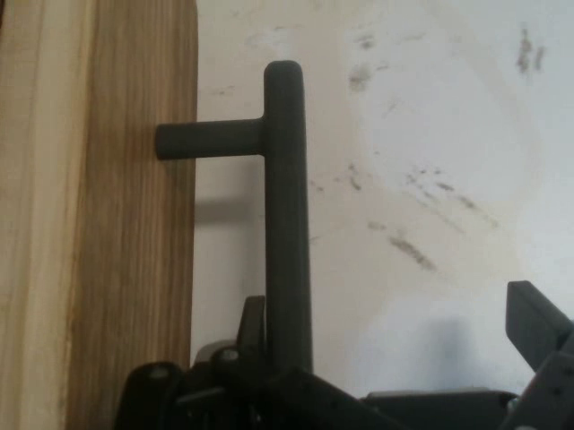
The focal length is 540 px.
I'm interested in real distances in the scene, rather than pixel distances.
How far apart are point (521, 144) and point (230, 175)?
0.138 m

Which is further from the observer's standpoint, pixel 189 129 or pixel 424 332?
pixel 424 332

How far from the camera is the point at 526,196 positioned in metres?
0.246

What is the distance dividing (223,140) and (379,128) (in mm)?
99

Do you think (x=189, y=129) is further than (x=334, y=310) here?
No

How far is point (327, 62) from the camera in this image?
27.6 centimetres

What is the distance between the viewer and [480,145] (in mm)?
255

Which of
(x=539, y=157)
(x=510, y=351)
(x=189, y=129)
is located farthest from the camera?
(x=539, y=157)

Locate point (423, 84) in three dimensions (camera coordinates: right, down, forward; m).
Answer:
(0.066, -0.064, 0.266)

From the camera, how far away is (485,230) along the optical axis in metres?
0.244

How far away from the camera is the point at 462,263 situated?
0.792 feet

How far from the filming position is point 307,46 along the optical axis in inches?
11.03

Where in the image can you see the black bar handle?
(287, 216)

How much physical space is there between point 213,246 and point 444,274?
0.351 ft

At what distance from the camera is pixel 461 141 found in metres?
0.256

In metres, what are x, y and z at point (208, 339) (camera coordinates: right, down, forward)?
(-0.036, 0.057, 0.247)

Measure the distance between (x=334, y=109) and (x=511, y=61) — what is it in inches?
3.43

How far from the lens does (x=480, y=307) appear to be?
236 mm
